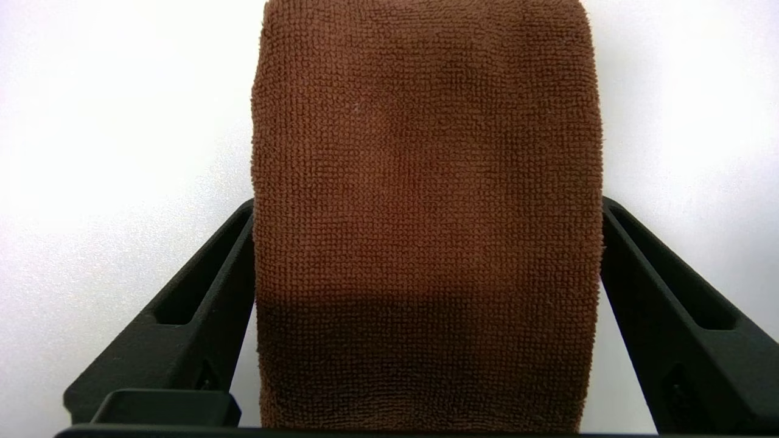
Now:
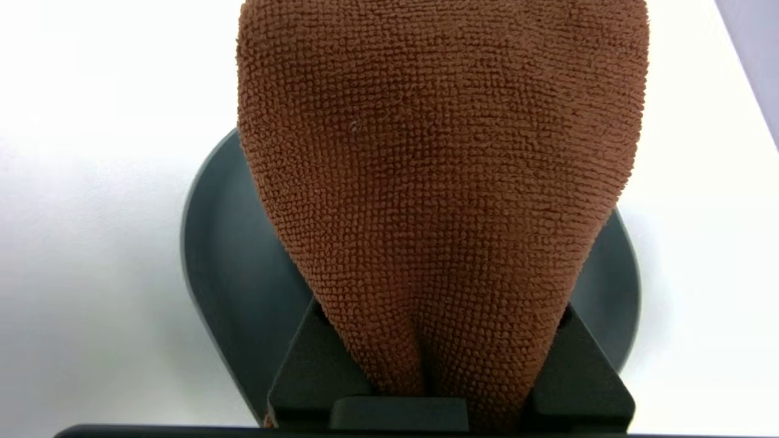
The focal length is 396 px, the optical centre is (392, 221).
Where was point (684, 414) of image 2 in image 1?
out of view
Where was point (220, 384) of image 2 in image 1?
out of view
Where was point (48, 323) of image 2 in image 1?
out of view
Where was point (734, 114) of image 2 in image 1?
out of view
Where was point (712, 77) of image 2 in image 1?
out of view
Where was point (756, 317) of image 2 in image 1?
out of view
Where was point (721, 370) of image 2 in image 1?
out of view
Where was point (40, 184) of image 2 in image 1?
out of view
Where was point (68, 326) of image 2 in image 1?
out of view
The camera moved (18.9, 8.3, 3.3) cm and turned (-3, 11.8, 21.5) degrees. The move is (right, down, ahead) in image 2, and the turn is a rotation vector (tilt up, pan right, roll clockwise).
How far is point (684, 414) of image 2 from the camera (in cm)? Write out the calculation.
Same point in image 1: out of view, so can't triangulate
Depth by eye ≈ 18.2 cm
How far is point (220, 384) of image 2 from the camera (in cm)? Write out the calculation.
Same point in image 1: out of view, so can't triangulate
Depth by eye ≈ 13.7 cm
